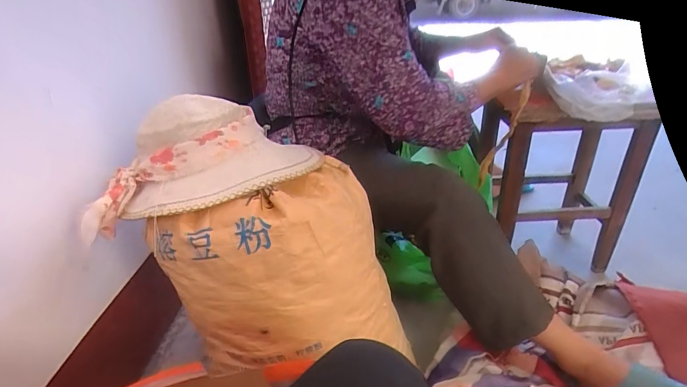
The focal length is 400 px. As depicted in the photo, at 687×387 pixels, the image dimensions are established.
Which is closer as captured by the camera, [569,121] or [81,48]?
[81,48]

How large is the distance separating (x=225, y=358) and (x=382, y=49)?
52.2 cm

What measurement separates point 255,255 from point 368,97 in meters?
0.335

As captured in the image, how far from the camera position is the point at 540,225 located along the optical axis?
45.76 inches

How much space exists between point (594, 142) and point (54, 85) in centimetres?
110.1

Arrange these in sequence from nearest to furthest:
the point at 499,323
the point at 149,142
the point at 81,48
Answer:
the point at 81,48, the point at 149,142, the point at 499,323

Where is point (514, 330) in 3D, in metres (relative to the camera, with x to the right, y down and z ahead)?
(0.290, 0.231, 0.679)

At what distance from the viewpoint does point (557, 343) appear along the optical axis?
2.298 ft

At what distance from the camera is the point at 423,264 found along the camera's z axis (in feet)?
2.781

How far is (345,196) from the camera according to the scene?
59.0cm

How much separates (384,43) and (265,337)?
47.0cm

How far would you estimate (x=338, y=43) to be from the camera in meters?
0.673

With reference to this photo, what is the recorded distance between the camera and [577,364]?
693mm

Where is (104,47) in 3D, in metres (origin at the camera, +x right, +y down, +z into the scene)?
(-0.230, -0.140, 0.392)

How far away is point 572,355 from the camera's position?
692 millimetres

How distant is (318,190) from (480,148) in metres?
0.632

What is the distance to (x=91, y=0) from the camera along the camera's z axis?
0.330m

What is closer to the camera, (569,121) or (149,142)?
(149,142)

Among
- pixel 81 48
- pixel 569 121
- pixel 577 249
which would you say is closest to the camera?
pixel 81 48

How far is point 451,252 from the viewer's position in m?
0.650

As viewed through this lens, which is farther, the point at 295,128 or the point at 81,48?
the point at 295,128

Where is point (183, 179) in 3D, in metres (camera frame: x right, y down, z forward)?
(-0.220, -0.019, 0.556)

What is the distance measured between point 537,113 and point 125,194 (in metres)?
0.769
